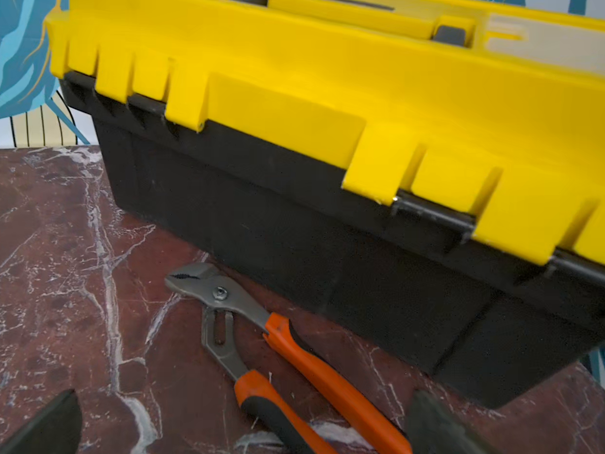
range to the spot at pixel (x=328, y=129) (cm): 15.0
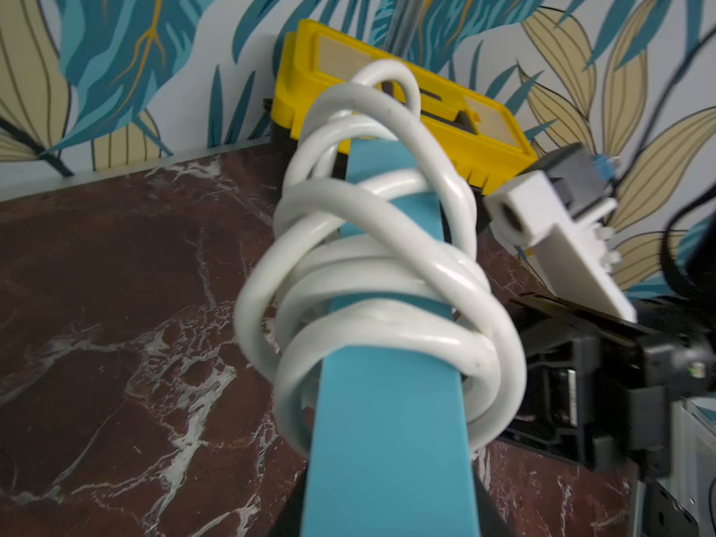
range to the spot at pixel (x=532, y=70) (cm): 47.7
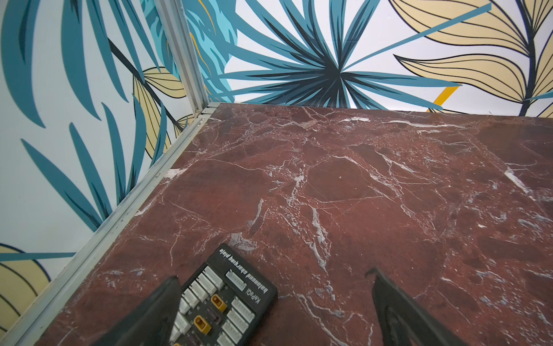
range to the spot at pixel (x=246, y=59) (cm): 40.2
